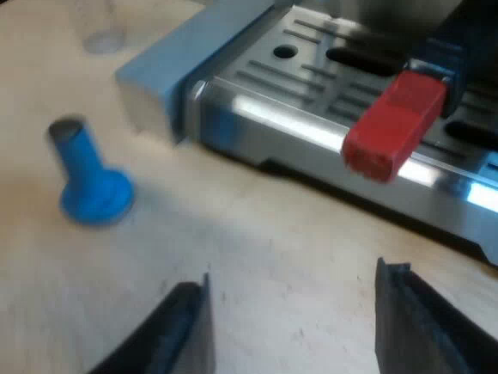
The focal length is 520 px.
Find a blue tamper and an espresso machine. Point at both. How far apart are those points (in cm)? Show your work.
Blue tamper: at (98, 193), depth ~ 36.2 cm
Espresso machine: at (268, 77), depth ~ 38.9 cm
Gap across the image ~ 14.4 cm
Depth gap = 38.9 - 36.2 = 2.7 cm
Distance = sqrt(gap across the image**2 + depth gap**2) = sqrt(14.4**2 + 2.7**2) = 14.7 cm
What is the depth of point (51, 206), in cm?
39.2
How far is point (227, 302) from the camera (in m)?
0.328
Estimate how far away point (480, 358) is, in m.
0.088
